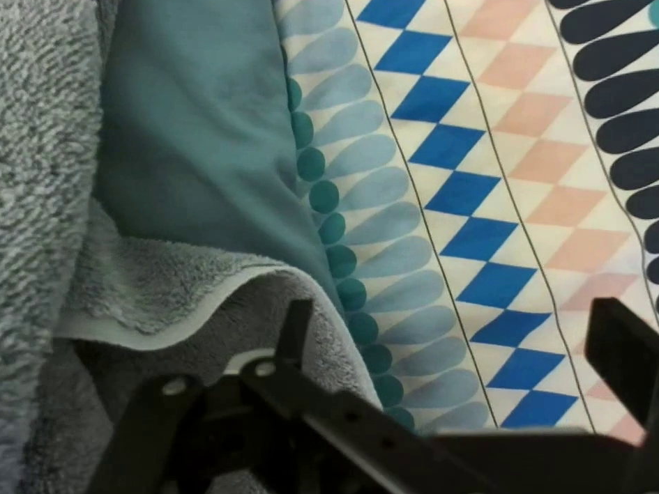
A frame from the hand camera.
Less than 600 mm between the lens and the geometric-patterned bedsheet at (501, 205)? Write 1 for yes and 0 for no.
1

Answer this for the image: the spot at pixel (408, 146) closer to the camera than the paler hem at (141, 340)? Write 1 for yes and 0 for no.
0

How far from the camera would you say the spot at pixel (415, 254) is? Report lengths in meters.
0.261 m

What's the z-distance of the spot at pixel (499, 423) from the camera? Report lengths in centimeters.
25.9 cm

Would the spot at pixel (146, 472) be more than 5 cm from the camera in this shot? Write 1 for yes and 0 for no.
1

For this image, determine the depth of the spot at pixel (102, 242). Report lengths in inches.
7.0 in

